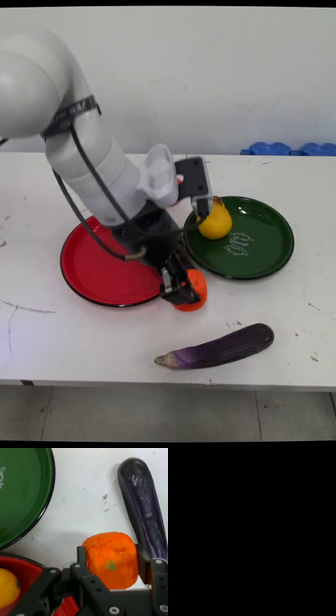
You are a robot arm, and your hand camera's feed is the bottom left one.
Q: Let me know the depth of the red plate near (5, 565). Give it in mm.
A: 269 mm
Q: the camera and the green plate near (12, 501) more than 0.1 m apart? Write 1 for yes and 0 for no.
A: 1
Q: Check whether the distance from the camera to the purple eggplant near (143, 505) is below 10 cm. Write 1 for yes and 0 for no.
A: 0
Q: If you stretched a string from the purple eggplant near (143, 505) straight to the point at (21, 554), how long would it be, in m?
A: 0.181 m
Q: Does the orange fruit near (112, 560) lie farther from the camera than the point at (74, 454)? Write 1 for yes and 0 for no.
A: 0
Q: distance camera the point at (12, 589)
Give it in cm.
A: 25.5 cm
